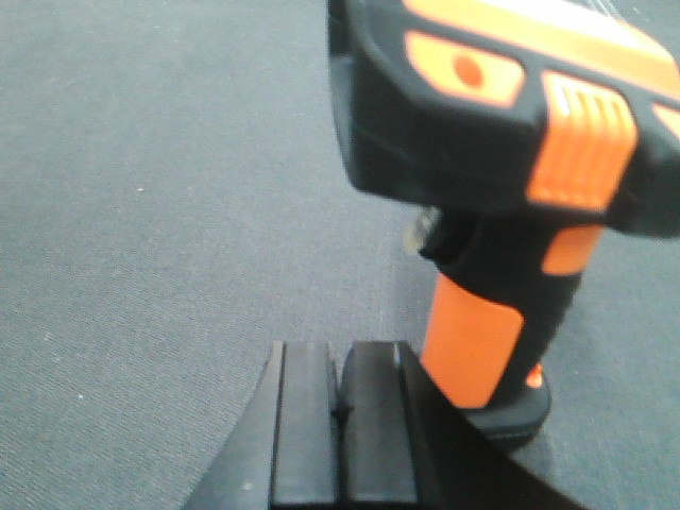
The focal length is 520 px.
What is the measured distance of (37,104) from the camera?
45.2cm

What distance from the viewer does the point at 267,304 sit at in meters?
0.292

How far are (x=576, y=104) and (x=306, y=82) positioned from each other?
39.8 cm

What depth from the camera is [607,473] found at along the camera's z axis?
0.740 ft

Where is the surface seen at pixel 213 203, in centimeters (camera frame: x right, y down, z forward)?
(-8.4, -2.4, 35.6)

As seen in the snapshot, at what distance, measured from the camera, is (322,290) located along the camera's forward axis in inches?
11.78

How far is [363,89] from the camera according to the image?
4.41 inches

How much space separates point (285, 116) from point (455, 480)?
1.309 ft

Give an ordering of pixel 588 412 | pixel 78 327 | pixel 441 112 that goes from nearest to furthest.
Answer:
pixel 441 112, pixel 588 412, pixel 78 327

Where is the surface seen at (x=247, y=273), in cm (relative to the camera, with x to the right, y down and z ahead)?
(-5.3, 2.0, 30.9)

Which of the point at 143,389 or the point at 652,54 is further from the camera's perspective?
the point at 143,389

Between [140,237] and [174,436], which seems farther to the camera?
[140,237]

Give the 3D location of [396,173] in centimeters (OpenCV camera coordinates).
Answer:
(1.4, -1.5, 11.8)

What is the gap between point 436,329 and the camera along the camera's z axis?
0.632ft

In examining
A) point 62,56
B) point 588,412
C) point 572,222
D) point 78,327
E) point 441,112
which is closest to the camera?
point 441,112

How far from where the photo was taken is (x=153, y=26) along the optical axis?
0.581 meters

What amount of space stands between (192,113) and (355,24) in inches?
14.10

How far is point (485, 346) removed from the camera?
0.180 meters

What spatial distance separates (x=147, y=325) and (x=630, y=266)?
0.924 ft

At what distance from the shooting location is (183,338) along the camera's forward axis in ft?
0.900

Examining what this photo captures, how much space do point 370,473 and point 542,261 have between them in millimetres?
96

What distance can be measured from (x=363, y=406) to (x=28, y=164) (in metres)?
0.384

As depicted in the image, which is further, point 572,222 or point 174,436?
point 174,436
